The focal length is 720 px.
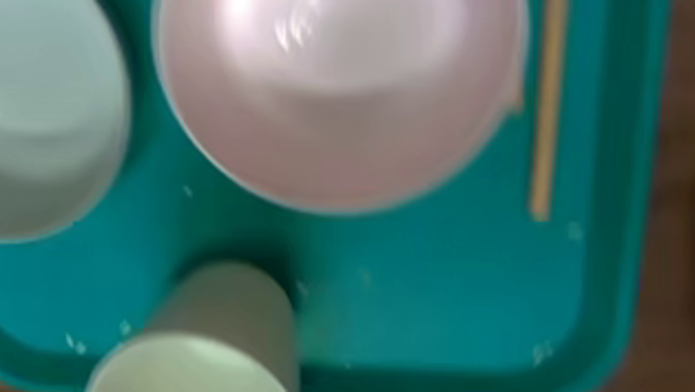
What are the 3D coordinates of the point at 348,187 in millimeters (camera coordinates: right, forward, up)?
(-1, 266, 3)

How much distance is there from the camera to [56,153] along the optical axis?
29.8cm

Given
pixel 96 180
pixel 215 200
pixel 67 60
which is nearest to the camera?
pixel 96 180

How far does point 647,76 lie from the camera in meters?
0.274

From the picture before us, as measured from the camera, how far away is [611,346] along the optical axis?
308 millimetres

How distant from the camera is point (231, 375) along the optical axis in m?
0.251

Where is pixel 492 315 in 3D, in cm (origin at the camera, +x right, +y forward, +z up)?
(5.9, 32.1, -5.0)

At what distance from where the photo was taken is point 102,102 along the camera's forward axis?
0.944 ft

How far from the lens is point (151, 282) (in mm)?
321

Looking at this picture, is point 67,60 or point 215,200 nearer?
point 67,60

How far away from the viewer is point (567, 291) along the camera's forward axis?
0.315m

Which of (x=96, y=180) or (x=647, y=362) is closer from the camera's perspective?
(x=96, y=180)

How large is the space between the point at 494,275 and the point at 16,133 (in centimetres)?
21.4

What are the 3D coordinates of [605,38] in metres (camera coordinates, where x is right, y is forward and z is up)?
(0.091, 0.282, 0.057)

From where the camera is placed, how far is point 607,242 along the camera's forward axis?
0.985 ft

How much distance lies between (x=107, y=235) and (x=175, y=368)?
0.305ft

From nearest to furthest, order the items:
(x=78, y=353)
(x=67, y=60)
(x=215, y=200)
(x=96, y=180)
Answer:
(x=96, y=180), (x=67, y=60), (x=215, y=200), (x=78, y=353)

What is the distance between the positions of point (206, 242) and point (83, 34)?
0.104 metres

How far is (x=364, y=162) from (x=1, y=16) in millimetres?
162

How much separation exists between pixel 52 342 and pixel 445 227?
0.638 ft

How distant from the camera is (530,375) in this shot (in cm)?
32.6

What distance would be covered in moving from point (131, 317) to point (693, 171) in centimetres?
24.1

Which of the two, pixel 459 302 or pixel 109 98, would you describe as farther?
pixel 459 302
